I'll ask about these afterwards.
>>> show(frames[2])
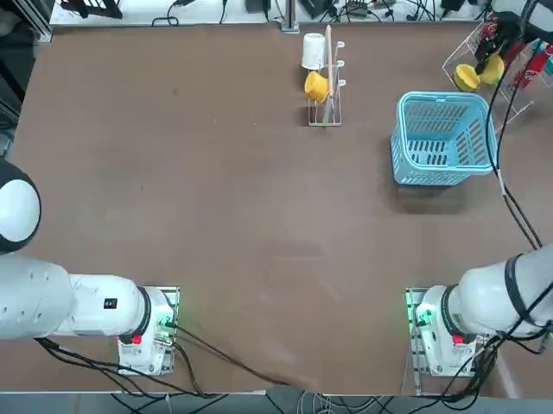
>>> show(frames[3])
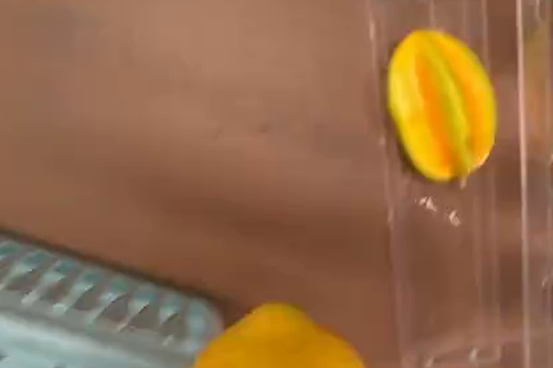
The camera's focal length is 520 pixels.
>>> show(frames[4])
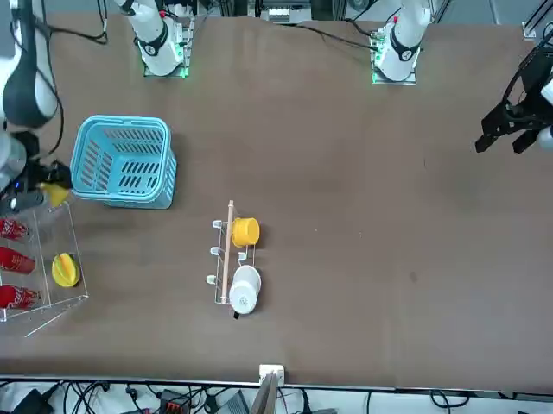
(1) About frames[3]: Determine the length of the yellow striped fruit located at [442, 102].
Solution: About 10.2 cm.
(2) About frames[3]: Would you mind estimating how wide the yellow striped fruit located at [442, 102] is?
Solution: About 7.0 cm.
